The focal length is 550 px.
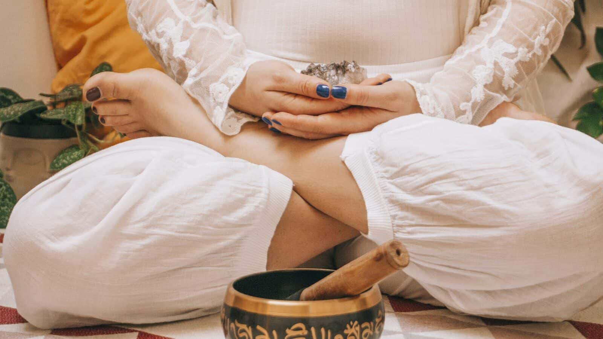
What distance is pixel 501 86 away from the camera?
897 millimetres

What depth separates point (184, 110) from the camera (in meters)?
0.87

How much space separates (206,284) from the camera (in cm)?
67

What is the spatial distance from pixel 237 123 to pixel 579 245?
0.49 metres

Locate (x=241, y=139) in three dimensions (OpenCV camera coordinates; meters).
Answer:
(-0.09, -0.05, 0.82)

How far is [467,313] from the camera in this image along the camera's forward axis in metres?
0.72

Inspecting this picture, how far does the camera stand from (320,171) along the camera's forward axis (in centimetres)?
73

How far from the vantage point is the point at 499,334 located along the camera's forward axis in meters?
0.66

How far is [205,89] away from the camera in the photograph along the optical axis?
84cm

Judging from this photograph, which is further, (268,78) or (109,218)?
(268,78)

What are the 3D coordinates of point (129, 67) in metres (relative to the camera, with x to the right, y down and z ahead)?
(-0.46, -0.27, 1.46)

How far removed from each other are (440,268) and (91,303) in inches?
16.3

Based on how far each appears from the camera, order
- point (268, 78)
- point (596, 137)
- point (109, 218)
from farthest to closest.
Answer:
point (596, 137) → point (268, 78) → point (109, 218)

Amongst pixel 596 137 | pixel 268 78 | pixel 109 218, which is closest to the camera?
pixel 109 218

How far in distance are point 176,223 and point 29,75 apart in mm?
1085

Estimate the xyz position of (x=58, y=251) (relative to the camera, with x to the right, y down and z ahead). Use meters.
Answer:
(-0.27, 0.09, 0.62)

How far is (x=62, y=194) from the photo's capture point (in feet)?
2.16

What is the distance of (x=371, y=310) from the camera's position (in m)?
0.39

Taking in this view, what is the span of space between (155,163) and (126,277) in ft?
0.44

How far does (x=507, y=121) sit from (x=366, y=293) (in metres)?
0.39

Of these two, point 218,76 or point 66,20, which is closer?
point 218,76

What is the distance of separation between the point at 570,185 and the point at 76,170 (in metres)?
0.59
